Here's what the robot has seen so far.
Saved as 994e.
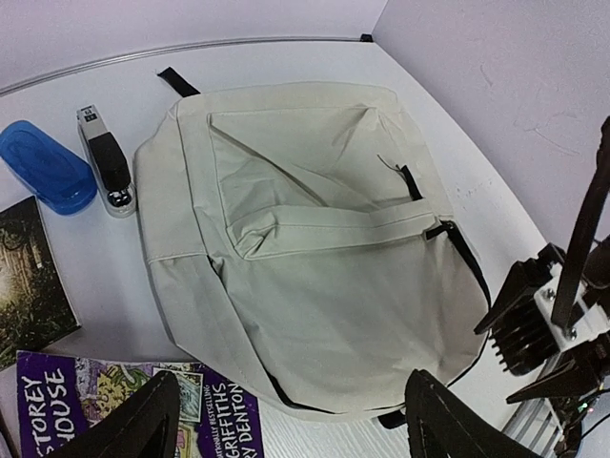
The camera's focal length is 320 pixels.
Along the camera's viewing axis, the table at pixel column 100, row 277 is 10.2 inches out.
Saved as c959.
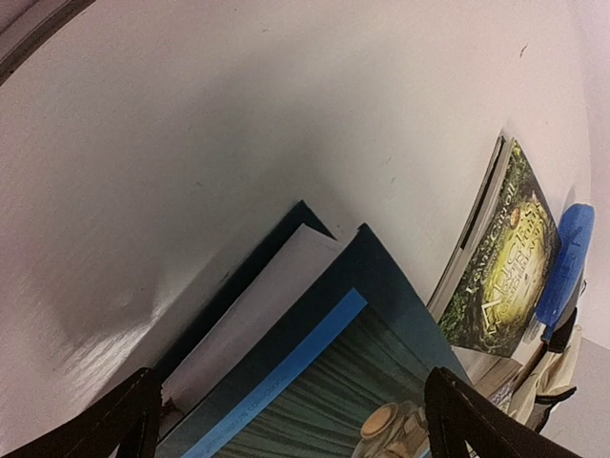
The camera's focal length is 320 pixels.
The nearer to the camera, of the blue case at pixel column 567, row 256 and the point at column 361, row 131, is the point at column 361, row 131.
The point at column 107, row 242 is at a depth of 4.0 inches.
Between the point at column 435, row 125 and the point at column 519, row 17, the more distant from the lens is the point at column 519, row 17.
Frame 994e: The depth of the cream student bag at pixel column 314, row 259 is 12.3 inches.
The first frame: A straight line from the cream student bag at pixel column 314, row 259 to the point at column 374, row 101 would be 10.0 inches long.
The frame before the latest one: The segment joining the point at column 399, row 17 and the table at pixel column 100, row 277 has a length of 30.0 inches.
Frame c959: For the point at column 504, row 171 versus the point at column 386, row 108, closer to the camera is the point at column 386, row 108.
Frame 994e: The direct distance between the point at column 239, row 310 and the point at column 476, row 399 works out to 11.2 inches.
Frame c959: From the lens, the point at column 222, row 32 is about 4.0 inches away.
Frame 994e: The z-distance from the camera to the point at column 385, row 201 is 14.3 inches.
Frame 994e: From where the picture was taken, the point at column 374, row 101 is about 16.8 inches away.
